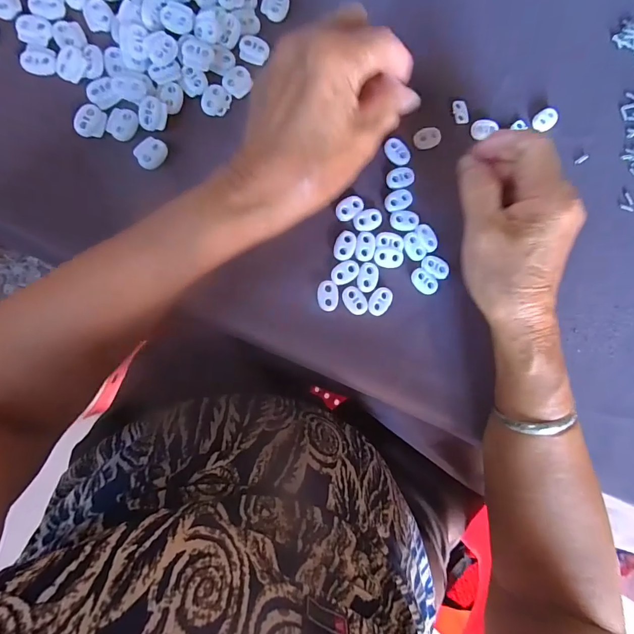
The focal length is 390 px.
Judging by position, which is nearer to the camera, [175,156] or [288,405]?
[175,156]

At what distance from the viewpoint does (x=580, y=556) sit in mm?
266

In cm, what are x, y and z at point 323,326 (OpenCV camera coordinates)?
(0.5, 0.7, 29.5)

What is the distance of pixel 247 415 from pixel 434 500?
8.44 inches

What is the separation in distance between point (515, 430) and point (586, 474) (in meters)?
0.062

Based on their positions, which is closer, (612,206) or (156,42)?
(156,42)

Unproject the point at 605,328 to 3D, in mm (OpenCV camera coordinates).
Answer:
(245, 10, 334)

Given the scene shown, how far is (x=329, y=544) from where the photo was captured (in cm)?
25.0

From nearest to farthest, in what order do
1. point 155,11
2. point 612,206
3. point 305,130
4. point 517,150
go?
point 305,130
point 517,150
point 155,11
point 612,206

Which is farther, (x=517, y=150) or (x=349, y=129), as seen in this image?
(x=517, y=150)

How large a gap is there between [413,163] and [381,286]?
102 millimetres

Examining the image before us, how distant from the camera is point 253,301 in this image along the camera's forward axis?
29.5 centimetres

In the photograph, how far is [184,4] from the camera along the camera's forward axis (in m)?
0.281

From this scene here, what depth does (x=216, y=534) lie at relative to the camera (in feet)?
0.688

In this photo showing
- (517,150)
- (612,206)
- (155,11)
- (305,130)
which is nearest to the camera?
(305,130)

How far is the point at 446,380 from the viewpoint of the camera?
0.303 metres

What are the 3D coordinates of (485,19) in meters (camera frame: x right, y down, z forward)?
(0.142, -0.250, 0.330)

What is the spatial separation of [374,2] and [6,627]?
436 millimetres

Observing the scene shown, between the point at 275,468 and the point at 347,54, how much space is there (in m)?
0.256

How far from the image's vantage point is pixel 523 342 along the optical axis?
254mm

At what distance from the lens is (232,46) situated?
0.291 metres

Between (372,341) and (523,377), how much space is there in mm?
104

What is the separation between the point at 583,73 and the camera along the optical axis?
34.2 centimetres
